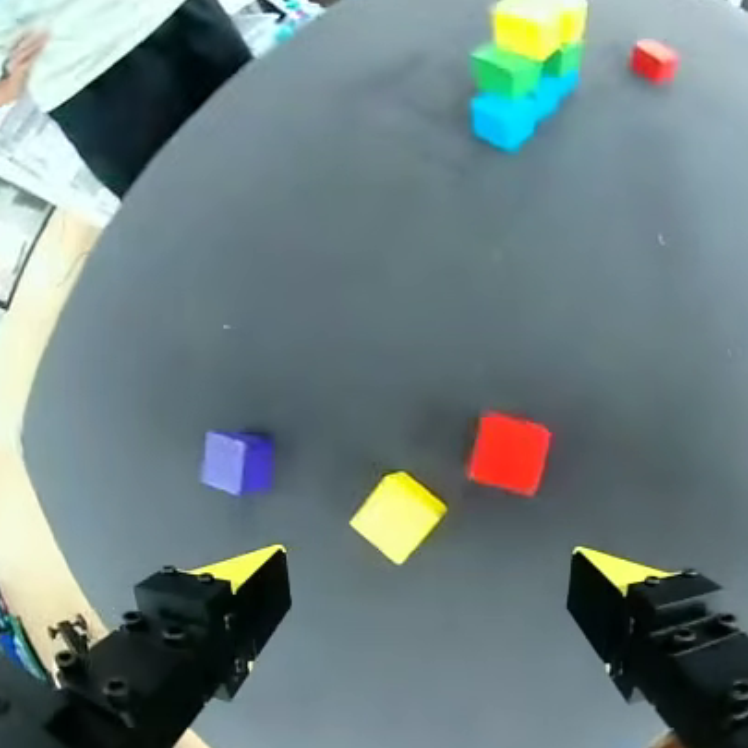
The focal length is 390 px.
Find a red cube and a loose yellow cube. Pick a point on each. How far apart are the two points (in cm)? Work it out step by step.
Red cube: at (510, 451), depth ≈ 16.4 cm
Loose yellow cube: at (396, 516), depth ≈ 17.0 cm
Gap across the image ≈ 5.8 cm
Depth gap = 17.0 - 16.4 = 0.6 cm
Straight-line distance = √(gap across the image² + depth gap²) = √(5.8² + 0.6²) = 5.8 cm
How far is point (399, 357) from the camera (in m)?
0.208
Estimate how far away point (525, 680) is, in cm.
18.0
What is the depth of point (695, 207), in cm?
18.4
